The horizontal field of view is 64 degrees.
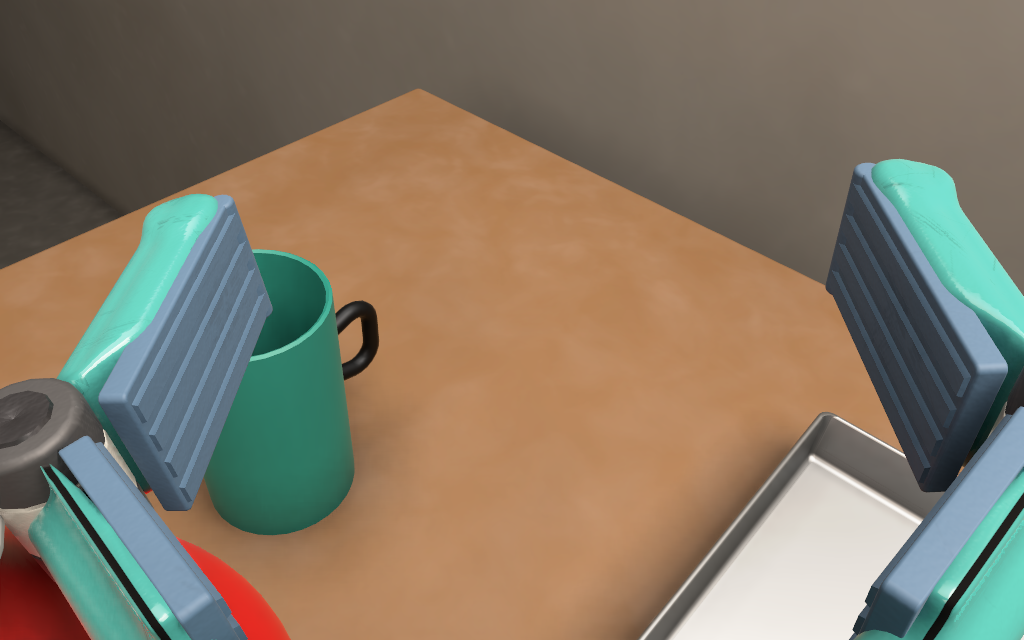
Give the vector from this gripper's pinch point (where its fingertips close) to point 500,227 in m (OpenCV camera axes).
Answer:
(-0.012, -0.049, 0.417)

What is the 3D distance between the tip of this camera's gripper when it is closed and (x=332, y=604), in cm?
26.2

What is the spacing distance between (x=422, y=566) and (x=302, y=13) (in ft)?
2.786

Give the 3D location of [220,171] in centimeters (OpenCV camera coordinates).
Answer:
(-49.8, -25.4, 139.4)

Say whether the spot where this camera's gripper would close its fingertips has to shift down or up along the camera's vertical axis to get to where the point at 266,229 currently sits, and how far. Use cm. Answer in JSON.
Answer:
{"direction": "up", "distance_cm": 4.6}

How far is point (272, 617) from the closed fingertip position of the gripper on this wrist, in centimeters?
8.3

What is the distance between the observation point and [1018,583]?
0.080 meters

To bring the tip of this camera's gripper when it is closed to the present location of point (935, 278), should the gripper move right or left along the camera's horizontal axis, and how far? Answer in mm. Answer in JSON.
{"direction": "right", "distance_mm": 49}

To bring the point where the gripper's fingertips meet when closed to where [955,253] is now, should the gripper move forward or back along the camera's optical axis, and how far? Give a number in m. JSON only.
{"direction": "back", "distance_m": 0.030}

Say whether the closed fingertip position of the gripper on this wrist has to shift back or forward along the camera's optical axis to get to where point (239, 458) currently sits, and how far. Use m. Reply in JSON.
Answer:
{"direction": "forward", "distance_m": 0.196}

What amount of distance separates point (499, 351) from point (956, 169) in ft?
1.209

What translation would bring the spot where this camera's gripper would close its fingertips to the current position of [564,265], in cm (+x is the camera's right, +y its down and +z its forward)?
(2.9, -2.1, 38.9)

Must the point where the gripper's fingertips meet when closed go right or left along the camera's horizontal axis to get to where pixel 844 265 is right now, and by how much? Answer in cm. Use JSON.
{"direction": "right", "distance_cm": 4.8}

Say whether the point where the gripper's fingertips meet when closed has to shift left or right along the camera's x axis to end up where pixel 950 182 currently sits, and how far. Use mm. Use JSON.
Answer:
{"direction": "right", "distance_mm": 59}

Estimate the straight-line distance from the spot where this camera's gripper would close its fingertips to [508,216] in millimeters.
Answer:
431

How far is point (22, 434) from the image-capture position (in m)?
0.093

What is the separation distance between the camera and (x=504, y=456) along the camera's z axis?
16.07 inches

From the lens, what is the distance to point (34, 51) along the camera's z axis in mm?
1711

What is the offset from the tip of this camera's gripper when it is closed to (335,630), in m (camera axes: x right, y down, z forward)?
(-0.078, 0.142, 0.201)

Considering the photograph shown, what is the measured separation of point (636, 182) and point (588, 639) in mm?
529
